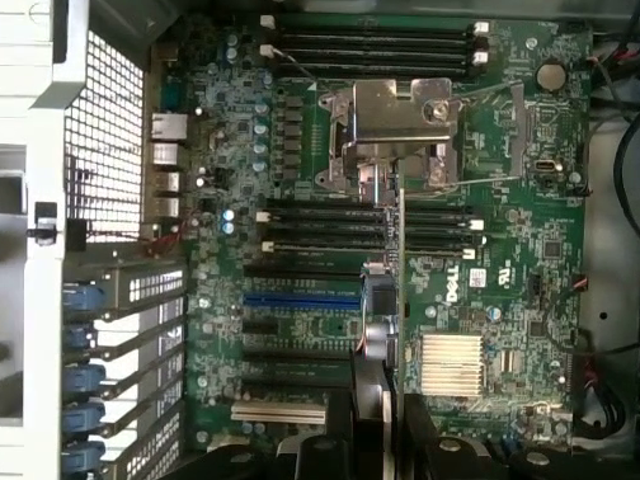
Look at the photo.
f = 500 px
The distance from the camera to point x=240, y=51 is 36.4 cm.
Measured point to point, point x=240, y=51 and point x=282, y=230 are 13.3 cm apart.
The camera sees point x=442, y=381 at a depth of 34.9 cm.
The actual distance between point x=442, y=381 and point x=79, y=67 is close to 29.0 cm.
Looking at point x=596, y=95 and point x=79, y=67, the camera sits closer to point x=79, y=67.
